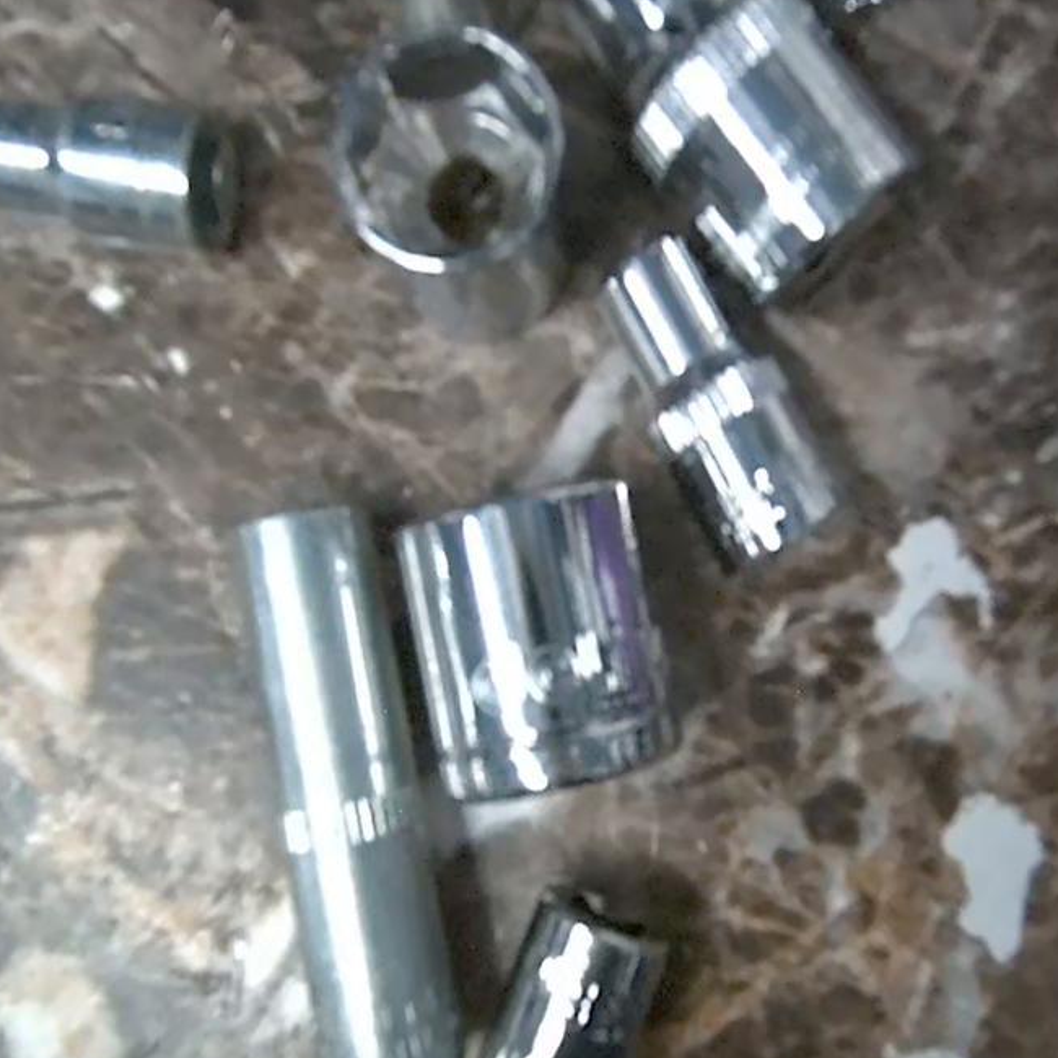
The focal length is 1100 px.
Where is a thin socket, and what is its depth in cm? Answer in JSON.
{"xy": [323, 642], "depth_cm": 8.7}
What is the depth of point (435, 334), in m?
0.097
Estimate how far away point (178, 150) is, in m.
0.087
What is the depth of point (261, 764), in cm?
9.7
